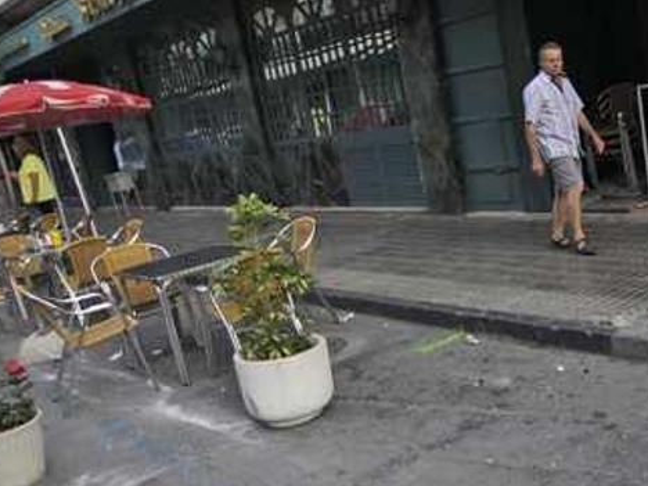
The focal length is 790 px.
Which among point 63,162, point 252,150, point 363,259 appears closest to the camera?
point 363,259

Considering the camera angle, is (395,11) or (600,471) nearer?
(600,471)

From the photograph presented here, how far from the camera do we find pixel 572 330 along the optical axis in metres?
5.01

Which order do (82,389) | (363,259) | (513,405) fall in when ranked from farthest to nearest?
(363,259), (82,389), (513,405)

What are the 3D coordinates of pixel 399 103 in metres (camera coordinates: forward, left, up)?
(10.07, -0.98, 1.80)

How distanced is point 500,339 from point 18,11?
1610 cm

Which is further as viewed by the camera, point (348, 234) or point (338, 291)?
point (348, 234)

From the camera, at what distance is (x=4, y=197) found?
1884cm

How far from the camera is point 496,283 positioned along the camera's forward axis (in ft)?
20.8

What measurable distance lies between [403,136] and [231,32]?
12.8 ft

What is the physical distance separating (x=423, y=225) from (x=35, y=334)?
4.36 meters

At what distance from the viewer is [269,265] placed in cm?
467

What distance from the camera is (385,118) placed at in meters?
10.4

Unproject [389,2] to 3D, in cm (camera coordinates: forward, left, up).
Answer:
(948, -80, 294)

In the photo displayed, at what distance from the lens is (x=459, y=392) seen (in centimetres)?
473

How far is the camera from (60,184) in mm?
23008

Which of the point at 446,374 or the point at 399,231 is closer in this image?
the point at 446,374

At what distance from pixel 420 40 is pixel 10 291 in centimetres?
537

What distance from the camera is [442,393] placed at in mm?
4771

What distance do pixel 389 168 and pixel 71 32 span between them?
6996mm

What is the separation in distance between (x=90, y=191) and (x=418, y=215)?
1319cm

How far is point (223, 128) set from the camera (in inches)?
548

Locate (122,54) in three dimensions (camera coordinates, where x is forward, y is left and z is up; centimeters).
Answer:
(1602, 398, 376)
